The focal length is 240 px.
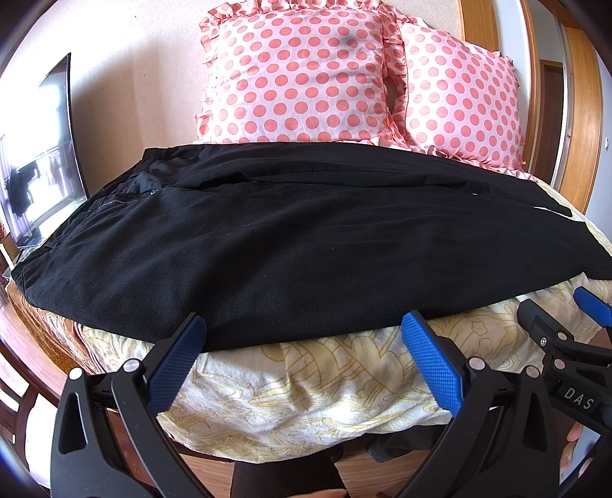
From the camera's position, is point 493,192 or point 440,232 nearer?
point 440,232

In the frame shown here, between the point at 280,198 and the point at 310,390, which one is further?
the point at 280,198

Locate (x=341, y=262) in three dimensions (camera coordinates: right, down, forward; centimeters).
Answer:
(2.3, 0.8, 15.4)

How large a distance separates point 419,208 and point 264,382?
0.211m

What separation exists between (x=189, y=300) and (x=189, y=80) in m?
0.705

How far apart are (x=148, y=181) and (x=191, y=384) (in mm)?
302

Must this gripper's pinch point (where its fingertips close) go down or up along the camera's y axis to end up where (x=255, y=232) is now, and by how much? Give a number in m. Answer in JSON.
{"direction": "up", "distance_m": 0.048}

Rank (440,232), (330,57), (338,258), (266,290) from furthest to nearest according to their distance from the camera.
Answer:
1. (330,57)
2. (440,232)
3. (338,258)
4. (266,290)

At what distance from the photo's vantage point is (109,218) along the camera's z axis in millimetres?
212

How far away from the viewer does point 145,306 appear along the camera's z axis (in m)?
0.113

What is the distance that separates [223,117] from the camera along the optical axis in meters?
0.458

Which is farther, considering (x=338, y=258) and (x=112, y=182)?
(x=112, y=182)

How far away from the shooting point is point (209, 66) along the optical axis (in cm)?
46.5

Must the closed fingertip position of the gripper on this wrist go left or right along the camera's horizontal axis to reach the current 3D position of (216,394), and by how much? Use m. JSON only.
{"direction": "left", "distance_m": 0.048}

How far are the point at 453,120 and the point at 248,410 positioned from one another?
636 millimetres

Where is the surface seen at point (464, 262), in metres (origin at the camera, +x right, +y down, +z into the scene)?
(0.119, 0.009, 0.148)

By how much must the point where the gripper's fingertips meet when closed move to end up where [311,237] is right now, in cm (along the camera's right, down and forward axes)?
(0.4, -4.4, 5.1)

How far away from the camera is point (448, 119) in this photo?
0.422 metres

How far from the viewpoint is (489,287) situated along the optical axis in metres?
0.122

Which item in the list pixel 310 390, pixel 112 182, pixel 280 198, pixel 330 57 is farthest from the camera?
pixel 330 57

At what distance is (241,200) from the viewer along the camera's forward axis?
0.228 metres

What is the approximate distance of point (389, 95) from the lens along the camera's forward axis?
20.03 inches

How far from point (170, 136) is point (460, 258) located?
2.619ft

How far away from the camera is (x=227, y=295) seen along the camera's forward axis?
0.128m

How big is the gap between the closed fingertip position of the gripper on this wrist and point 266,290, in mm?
26

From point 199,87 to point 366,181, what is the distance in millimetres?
598

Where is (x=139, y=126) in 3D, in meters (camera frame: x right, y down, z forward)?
(-0.558, -0.415, 0.561)
